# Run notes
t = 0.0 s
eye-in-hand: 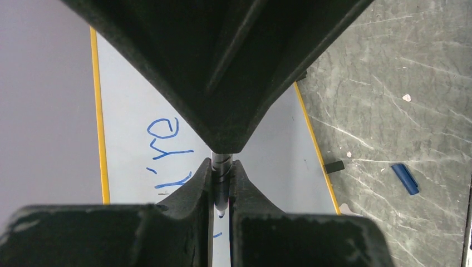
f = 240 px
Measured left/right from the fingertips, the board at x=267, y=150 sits 4.8 cm to the right.
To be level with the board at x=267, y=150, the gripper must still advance 10.6 cm.
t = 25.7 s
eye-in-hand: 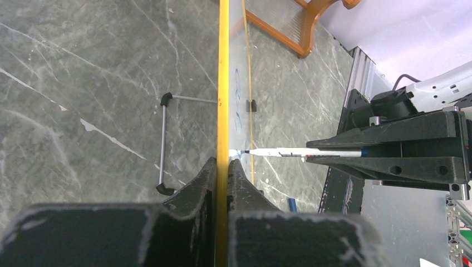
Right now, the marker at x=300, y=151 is 13.2 cm from the gripper tips.
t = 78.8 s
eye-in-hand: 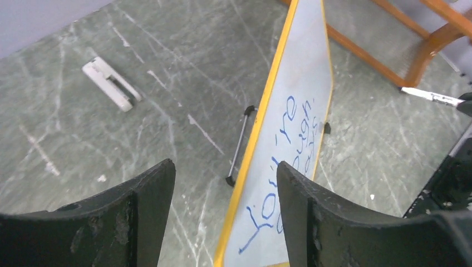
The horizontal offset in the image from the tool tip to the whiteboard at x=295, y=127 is 7.9 cm to the right.
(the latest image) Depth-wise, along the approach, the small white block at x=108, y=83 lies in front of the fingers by 23.6 cm.
